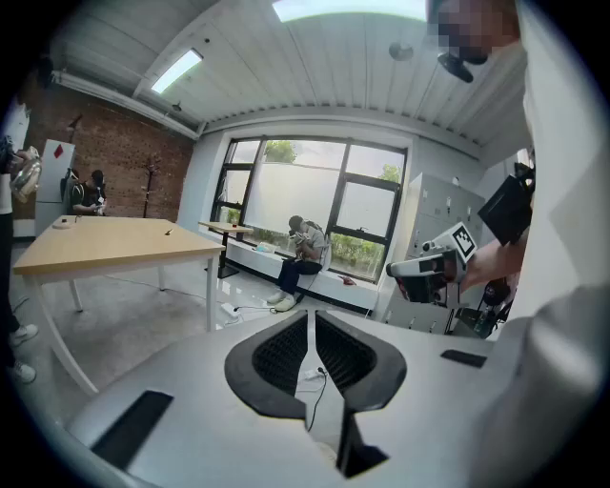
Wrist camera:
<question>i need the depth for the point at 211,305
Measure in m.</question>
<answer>0.809</answer>
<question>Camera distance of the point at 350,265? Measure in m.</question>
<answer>2.138</answer>
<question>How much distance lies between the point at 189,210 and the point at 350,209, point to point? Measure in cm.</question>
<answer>339.3</answer>
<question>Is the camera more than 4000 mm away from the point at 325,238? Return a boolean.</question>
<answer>false</answer>
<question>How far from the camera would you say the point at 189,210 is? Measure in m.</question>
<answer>2.710</answer>
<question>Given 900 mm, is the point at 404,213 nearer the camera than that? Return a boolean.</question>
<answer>false</answer>
